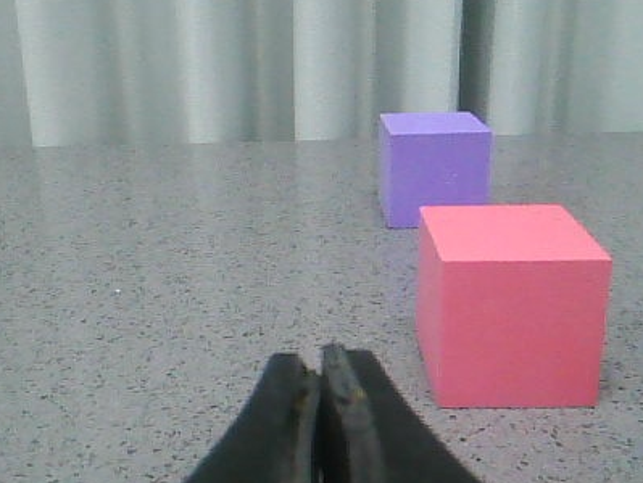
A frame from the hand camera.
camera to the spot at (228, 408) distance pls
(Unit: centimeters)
About 30.0 centimeters.

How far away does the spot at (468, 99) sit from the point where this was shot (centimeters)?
It's roughly 72.0 centimeters from the lens.

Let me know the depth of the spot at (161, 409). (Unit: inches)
I'd say 11.8 inches.

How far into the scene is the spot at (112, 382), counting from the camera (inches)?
Around 12.6 inches.

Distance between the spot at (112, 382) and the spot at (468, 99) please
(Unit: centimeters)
It comes to 49.3 centimeters.

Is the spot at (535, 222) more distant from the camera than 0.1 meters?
yes

